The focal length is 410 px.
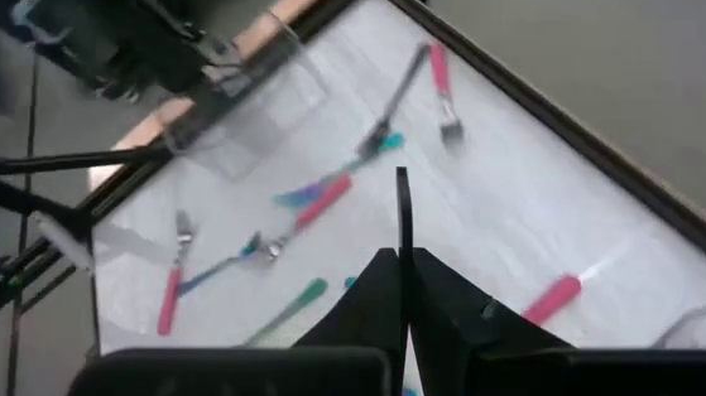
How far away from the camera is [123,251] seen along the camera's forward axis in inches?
29.35

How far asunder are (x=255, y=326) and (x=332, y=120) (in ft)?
1.060

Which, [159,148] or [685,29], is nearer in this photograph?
[159,148]

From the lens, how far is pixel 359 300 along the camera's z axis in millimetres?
74

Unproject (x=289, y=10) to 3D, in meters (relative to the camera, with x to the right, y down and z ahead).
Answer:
(-0.127, -0.377, 0.816)

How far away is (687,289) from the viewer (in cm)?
35.2

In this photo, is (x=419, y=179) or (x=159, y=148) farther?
(x=159, y=148)

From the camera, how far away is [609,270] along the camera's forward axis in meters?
0.386

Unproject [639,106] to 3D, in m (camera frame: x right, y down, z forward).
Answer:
(0.913, -0.292, 1.268)

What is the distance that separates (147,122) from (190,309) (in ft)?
1.579

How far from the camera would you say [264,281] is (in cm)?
56.9

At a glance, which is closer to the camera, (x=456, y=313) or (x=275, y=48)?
(x=456, y=313)

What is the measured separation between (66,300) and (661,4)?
2942 mm

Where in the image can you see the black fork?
[402,237]

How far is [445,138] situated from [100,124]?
299.6 centimetres

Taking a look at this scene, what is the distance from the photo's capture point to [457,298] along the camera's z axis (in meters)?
0.075

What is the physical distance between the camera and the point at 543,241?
0.425 metres

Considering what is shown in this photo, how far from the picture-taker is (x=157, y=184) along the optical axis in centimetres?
78.5
